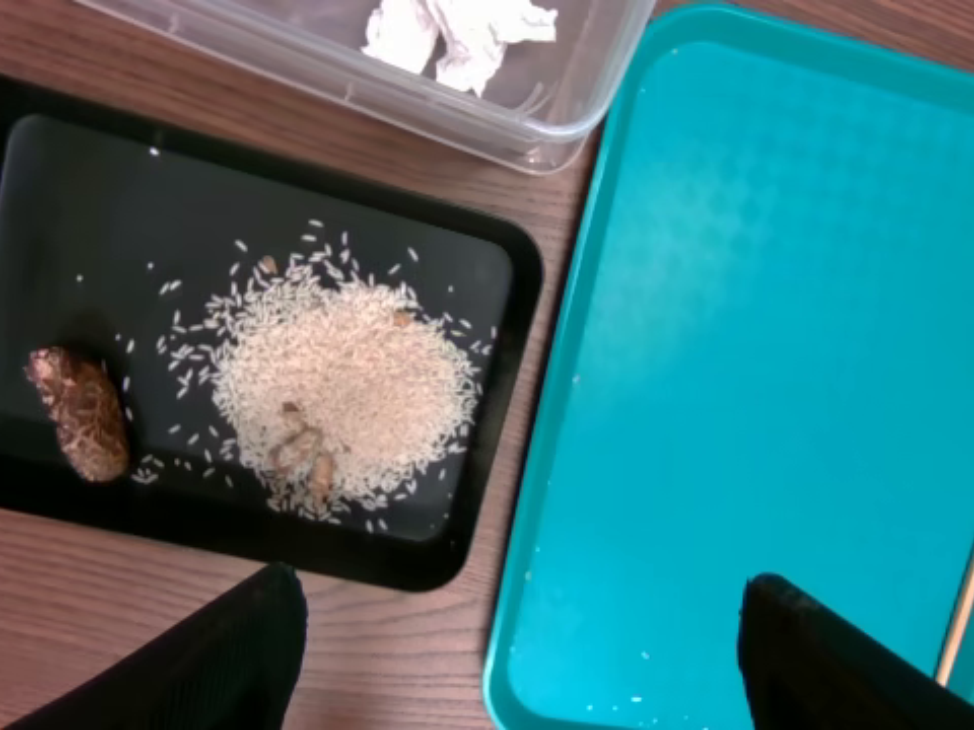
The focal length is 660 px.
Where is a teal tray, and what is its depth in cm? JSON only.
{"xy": [859, 222], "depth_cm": 36.2}
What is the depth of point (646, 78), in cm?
33.8
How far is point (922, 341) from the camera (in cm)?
37.7
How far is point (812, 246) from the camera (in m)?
0.361
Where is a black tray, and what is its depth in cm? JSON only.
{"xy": [65, 193], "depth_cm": 31.2}
